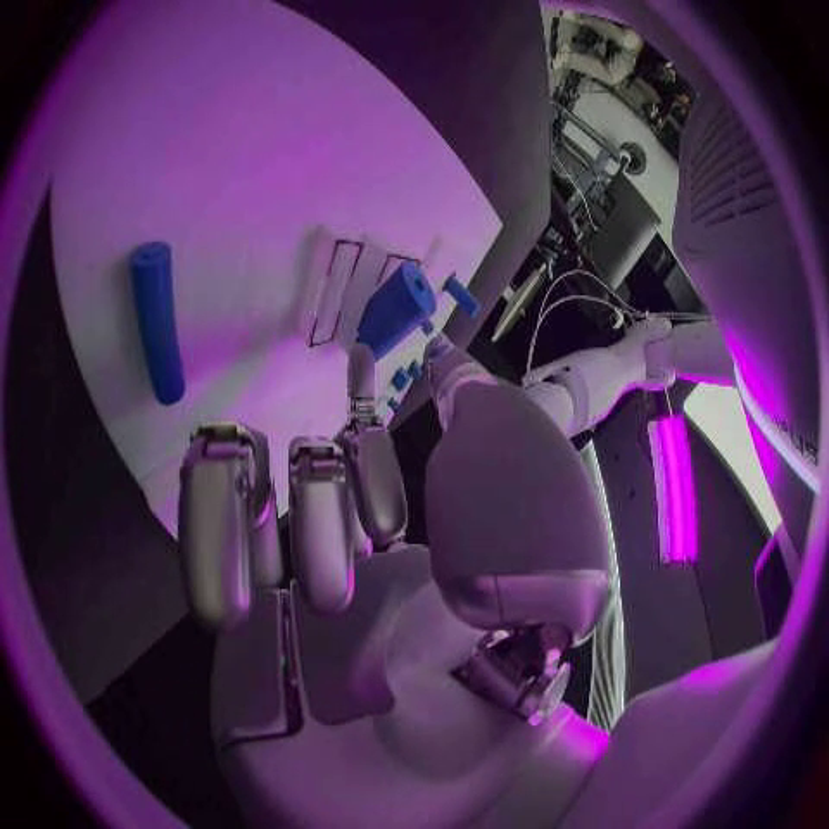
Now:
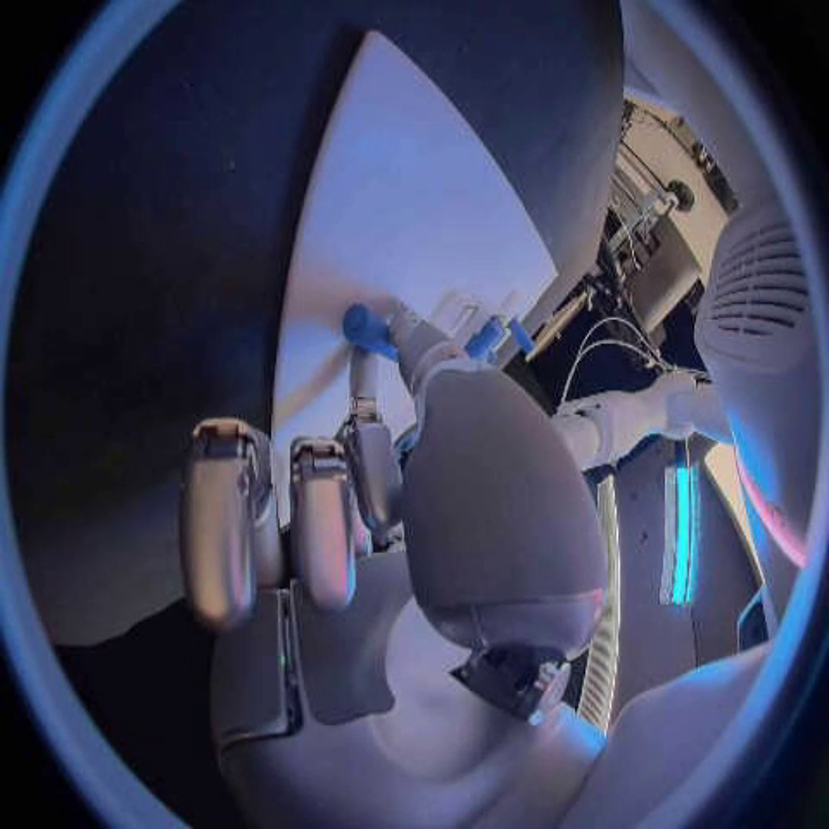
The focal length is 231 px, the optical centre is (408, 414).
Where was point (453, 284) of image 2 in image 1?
[315, 218]
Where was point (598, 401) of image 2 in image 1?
[567, 363]
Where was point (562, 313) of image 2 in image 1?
[523, 288]
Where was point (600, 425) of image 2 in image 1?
[572, 389]
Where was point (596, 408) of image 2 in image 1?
[566, 371]
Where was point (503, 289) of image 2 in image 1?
[418, 231]
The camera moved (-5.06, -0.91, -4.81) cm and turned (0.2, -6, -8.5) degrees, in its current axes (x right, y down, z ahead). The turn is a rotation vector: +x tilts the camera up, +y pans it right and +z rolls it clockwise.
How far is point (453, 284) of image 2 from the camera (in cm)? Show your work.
Match in image 1: (315, 218)
Lens distortion: too large to triangulate
Depth by eye ~ 13.8 cm
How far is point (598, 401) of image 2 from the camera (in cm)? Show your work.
Match in image 1: (567, 363)
Lens distortion: too large to triangulate
Depth by eye ~ 34.8 cm
